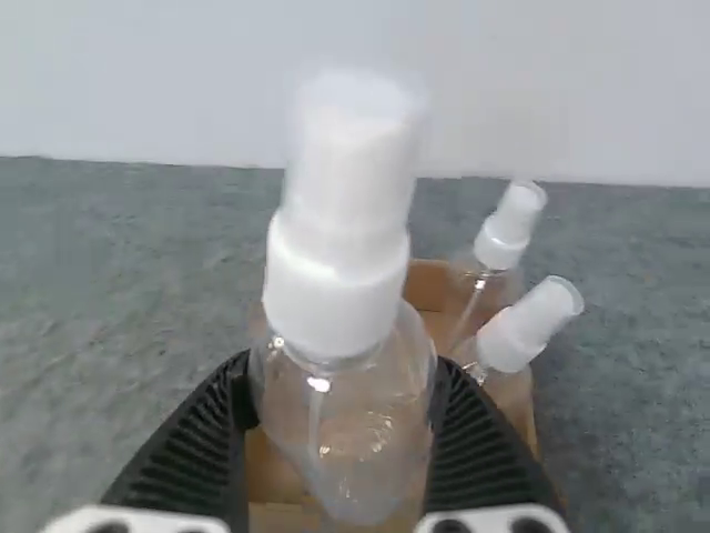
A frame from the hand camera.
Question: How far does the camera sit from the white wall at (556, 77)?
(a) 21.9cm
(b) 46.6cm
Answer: (b) 46.6cm

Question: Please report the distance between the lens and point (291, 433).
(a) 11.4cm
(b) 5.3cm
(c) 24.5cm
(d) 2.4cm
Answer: (a) 11.4cm

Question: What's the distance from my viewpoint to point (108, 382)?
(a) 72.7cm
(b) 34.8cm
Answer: (b) 34.8cm

